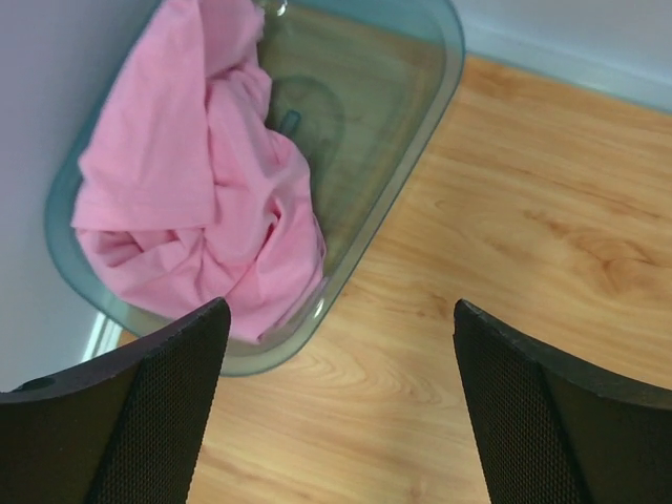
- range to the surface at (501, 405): 10.4cm
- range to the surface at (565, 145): 38.8cm
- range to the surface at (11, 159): 29.0cm
